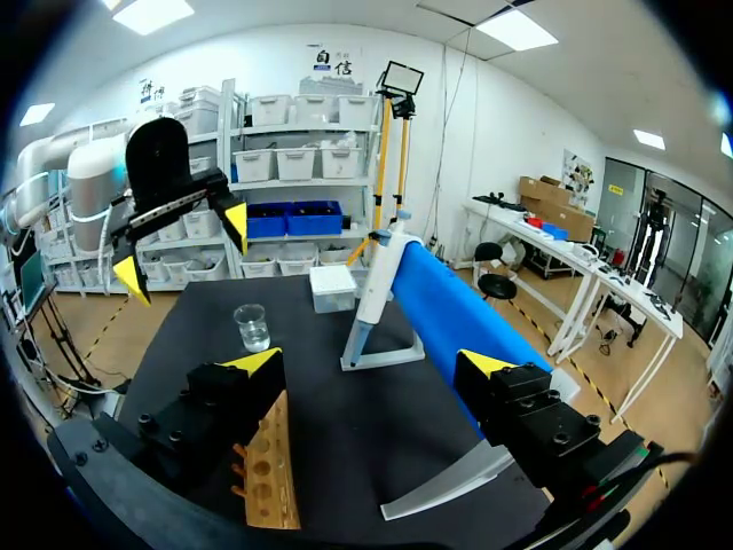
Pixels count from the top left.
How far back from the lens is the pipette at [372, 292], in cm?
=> 29.1 cm.
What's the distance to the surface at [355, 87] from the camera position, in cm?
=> 182.8 cm.
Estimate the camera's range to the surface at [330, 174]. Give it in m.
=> 1.644 m.
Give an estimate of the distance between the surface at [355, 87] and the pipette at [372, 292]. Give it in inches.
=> 91.4 in.
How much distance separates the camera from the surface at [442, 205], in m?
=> 2.578 m.
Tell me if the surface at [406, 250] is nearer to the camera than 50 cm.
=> Yes.
